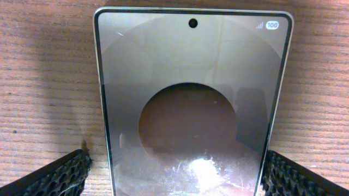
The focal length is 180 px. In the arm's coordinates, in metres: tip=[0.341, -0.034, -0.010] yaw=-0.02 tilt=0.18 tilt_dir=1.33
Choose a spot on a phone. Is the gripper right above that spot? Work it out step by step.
Phone: pixel (191, 98)
Where the gripper would land: (174, 160)
Offset right in the image ≈ 0.007 m
Offset up in the image ≈ 0.036 m
Image right, in the arm's axes = (cos(yaw), sin(yaw)) = (cos(-0.02), sin(-0.02)) = (1.000, -0.020)
Image up, in the arm's axes = (-sin(yaw), cos(yaw)) = (0.020, 1.000)
Move = offset right * image right + offset up * image up = 0.007 * (1.000, -0.020) + 0.036 * (0.020, 1.000) = (0.008, 0.036) m
Goal = tip + move = (0.341, -0.034) + (0.008, 0.036) = (0.349, 0.002) m
Length of the move = sqrt(0.008^2 + 0.036^2) = 0.037 m
Lined up (within 0.02 m)? 0.037 >= 0.02, so no
